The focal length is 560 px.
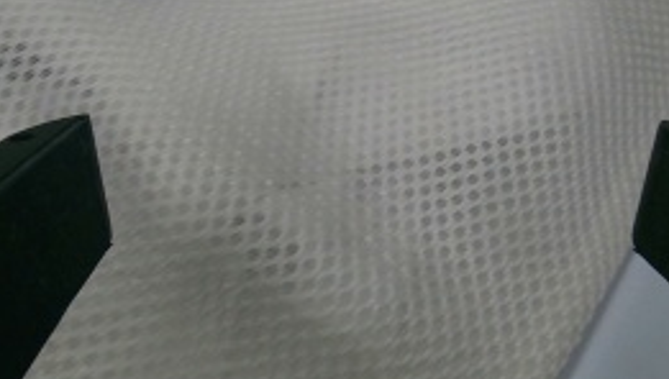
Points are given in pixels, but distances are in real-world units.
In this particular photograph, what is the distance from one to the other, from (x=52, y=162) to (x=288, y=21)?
107mm

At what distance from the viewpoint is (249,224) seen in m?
0.14

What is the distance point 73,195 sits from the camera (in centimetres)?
8.4

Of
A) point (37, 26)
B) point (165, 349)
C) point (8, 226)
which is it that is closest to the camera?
point (8, 226)

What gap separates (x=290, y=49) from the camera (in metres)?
0.17

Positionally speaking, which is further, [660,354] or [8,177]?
[660,354]

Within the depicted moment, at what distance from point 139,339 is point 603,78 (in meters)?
0.14

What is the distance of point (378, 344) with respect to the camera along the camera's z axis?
133 millimetres

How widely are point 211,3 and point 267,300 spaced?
0.316 feet

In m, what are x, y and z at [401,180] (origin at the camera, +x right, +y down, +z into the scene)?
(0.018, -0.003, 0.149)

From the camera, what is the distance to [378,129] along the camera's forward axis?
6.12 inches

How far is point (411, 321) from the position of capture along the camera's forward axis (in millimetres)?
135

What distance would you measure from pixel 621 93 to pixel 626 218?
0.04m

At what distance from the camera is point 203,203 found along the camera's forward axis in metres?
0.14

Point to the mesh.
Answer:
(301, 37)

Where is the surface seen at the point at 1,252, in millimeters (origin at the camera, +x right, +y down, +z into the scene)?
(-42, 8, 70)

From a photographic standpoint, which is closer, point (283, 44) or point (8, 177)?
point (8, 177)

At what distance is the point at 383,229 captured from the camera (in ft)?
0.47
